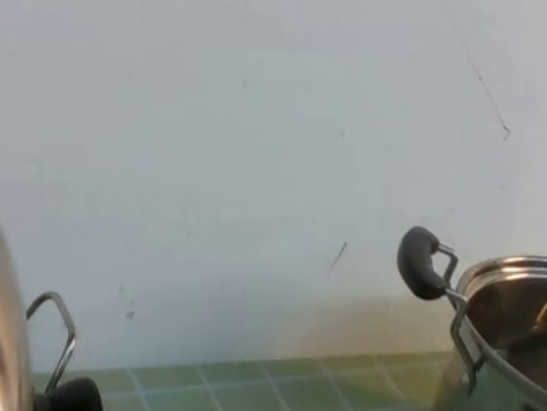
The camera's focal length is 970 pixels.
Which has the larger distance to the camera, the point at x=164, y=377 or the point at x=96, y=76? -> The point at x=164, y=377.
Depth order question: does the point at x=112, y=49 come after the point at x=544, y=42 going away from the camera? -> No.
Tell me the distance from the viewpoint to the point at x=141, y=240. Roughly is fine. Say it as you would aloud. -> Six hundred forty-one millimetres.
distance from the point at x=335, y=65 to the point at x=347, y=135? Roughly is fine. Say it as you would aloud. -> Fifty-one millimetres.
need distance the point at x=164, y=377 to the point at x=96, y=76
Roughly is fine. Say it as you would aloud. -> Two hundred twenty-three millimetres.
